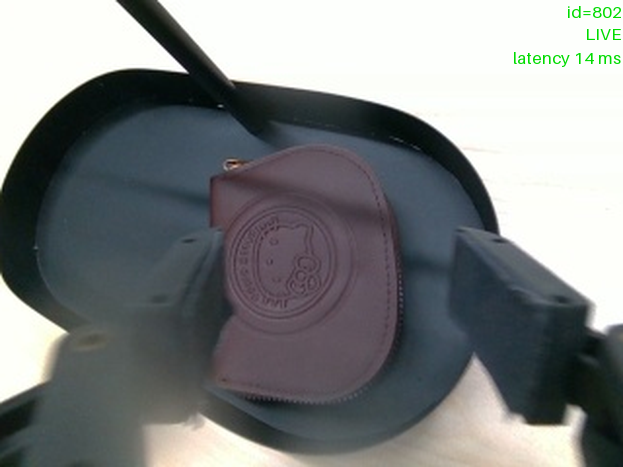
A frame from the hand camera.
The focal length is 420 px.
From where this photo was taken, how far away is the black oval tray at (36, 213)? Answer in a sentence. It's roughly 28.1 cm from the lens.
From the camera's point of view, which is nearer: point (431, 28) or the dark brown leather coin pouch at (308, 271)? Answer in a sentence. Pretty sure it's the dark brown leather coin pouch at (308, 271).
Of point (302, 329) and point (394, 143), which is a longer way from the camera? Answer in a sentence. That would be point (394, 143).
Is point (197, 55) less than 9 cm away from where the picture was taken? nope
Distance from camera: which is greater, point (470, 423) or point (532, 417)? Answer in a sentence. It's point (470, 423).
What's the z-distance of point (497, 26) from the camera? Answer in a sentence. Its depth is about 21.4 cm.
